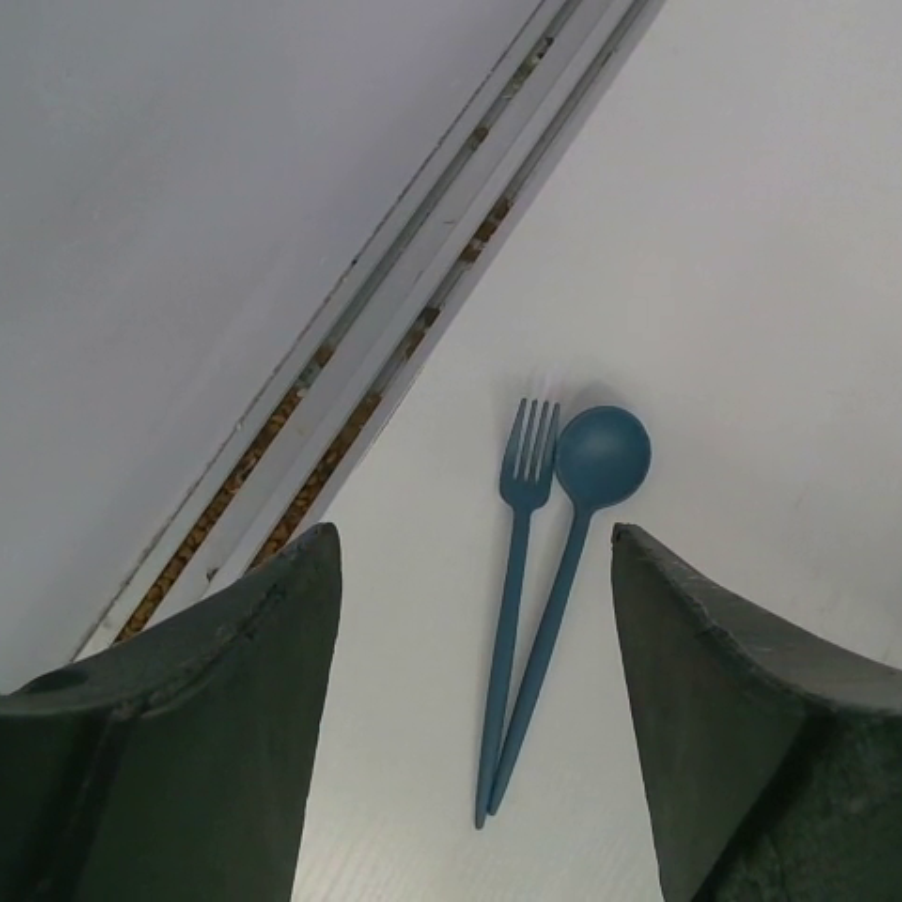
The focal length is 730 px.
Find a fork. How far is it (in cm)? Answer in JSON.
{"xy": [527, 470], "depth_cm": 32.4}
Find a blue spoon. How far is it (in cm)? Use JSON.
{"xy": [602, 459], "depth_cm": 31.8}
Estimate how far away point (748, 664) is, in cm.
7.8
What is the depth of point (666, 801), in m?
0.11
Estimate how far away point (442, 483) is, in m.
0.33
